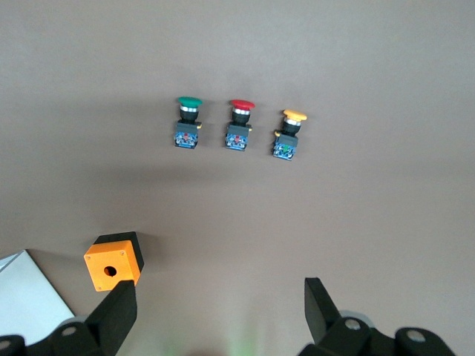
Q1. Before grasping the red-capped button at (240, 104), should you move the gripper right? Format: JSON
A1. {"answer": true}

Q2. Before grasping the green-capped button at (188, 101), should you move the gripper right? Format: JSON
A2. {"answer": false}

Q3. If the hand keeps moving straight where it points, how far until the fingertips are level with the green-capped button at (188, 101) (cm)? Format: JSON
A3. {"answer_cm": 29.4}

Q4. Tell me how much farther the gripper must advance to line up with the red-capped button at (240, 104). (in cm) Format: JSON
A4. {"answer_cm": 30.0}

